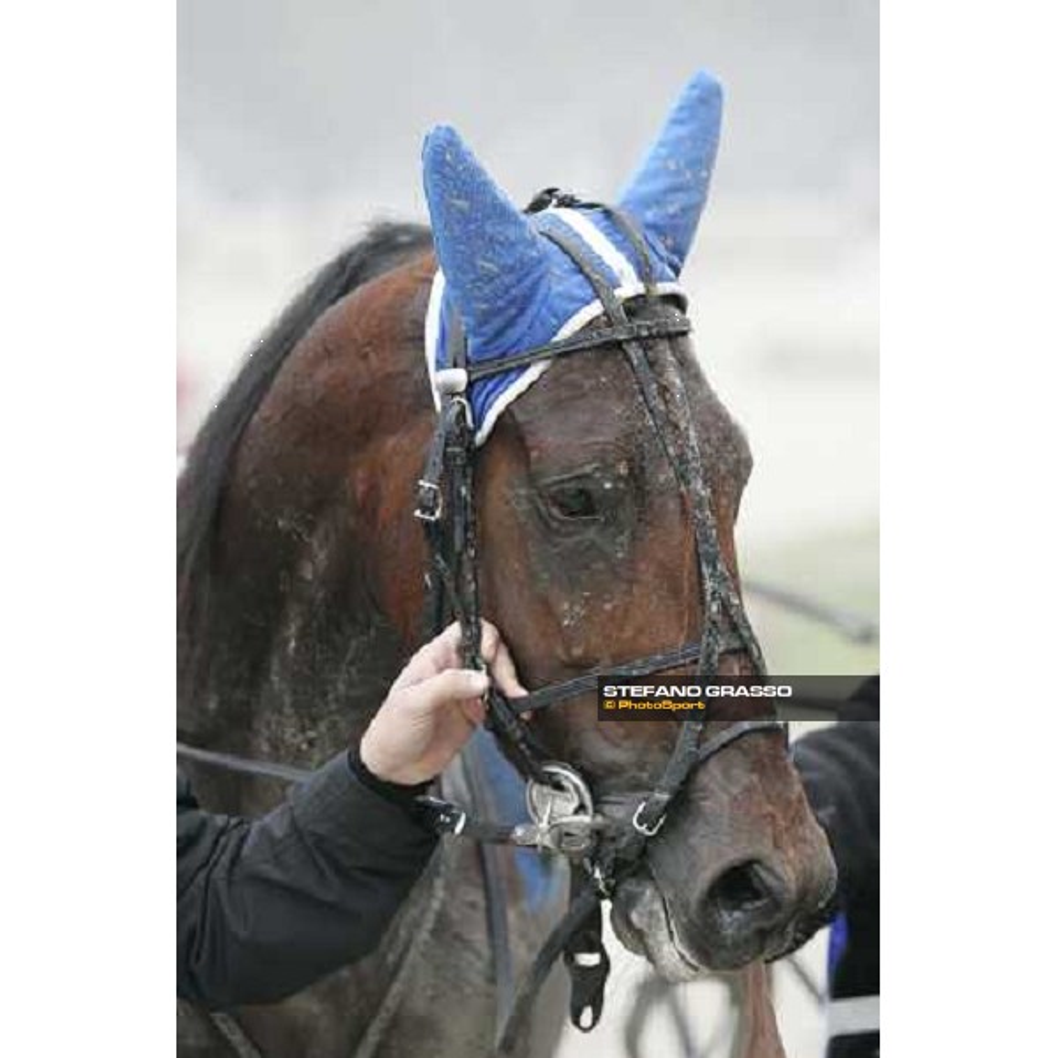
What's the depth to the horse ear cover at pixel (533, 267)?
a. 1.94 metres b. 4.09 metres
a.
